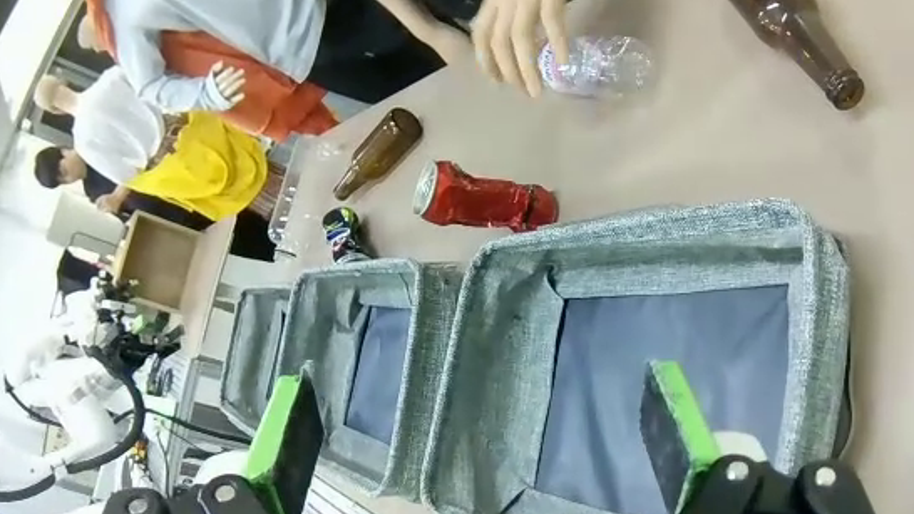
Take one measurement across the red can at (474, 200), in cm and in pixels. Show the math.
True size ≈ 13.1 cm
Opposite edges: (416, 186), (554, 221)
Size in the image = √((554 − 416)² + (221 − 186)²) = 142 px
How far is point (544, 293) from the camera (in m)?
0.50
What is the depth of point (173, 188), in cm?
235.4
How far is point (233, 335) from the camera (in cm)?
101.6
